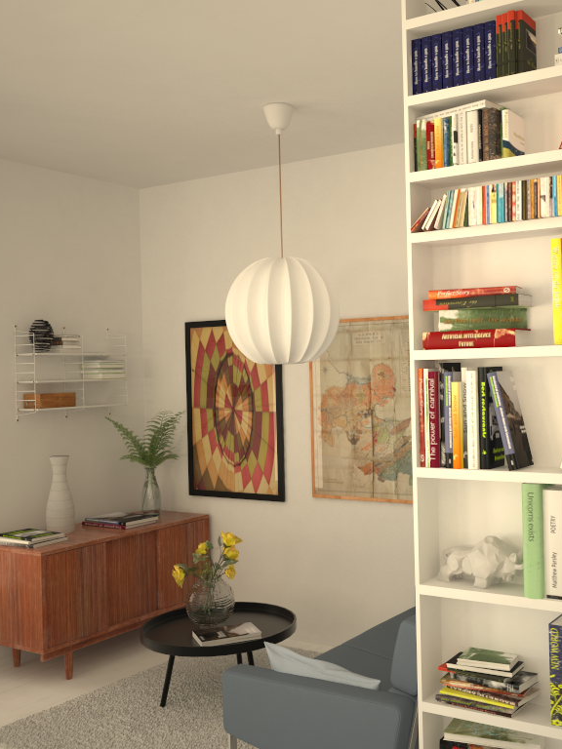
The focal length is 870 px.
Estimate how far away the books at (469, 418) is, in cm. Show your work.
Edges: (470, 369), (473, 469)
Actual span ~ 31.0 cm
Apparent span = sqrt((473 - 470)**2 + (469 - 369)**2) = 100 px
Depth = focal length * actual span / apparent span = 870 * 31.0 / 100 = 269.7 cm
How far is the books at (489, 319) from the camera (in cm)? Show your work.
Edges: (438, 320), (528, 317)
Actual span ~ 27.4 cm
Apparent span = sqrt((528 - 438)**2 + (320 - 317)**2) = 90 px
Depth = focal length * actual span / apparent span = 870 * 27.4 / 90 = 264.9 cm
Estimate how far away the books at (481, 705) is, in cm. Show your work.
Edges: (435, 696), (514, 712)
Actual span ~ 24.5 cm
Apparent span = sqrt((514 - 435)**2 + (712 - 696)**2) = 81 px
Depth = focal length * actual span / apparent span = 870 * 24.5 / 81 = 263.1 cm
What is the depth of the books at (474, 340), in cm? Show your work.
Edges: (422, 341), (515, 337)
Actual span ~ 28.5 cm
Apparent span = sqrt((515 - 422)**2 + (341 - 337)**2) = 93 px
Depth = focal length * actual span / apparent span = 870 * 28.5 / 93 = 266.6 cm
